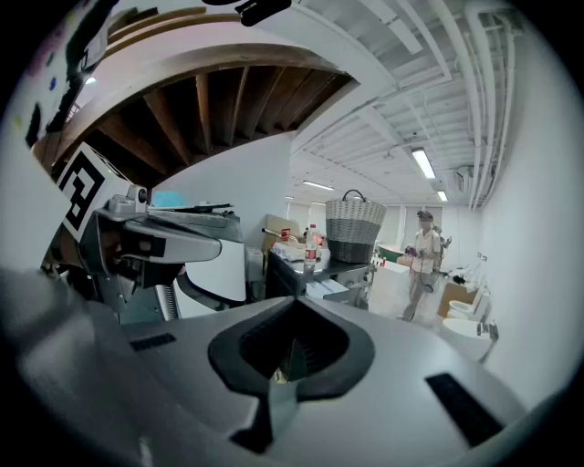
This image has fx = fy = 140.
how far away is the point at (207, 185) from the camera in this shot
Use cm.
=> Approximately 151.0cm
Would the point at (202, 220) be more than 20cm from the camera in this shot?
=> Yes
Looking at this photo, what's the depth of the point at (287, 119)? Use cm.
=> Approximately 153.4cm
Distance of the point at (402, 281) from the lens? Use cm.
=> Approximately 242.7cm
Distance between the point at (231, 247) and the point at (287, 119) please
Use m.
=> Approximately 1.853m
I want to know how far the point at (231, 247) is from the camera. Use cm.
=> Approximately 54.3cm
